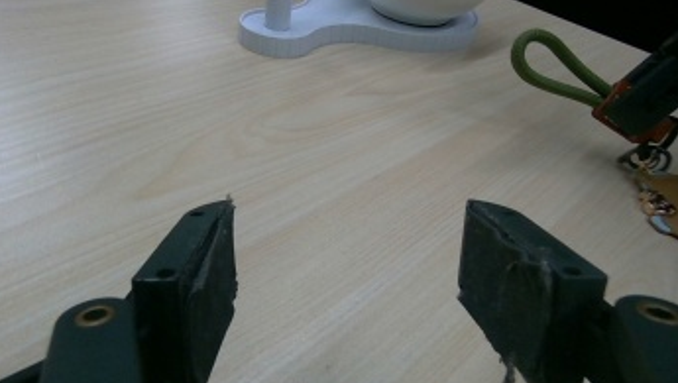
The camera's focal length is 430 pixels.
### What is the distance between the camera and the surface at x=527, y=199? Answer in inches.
roughly 9.6 inches

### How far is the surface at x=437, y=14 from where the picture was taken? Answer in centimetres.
roughly 35.6 centimetres

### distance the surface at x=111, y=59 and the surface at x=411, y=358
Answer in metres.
roughly 0.261 metres

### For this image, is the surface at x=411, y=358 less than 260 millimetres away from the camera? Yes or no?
yes

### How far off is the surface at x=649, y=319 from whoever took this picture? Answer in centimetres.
roughly 6.4 centimetres

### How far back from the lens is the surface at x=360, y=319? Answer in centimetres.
roughly 16.4 centimetres

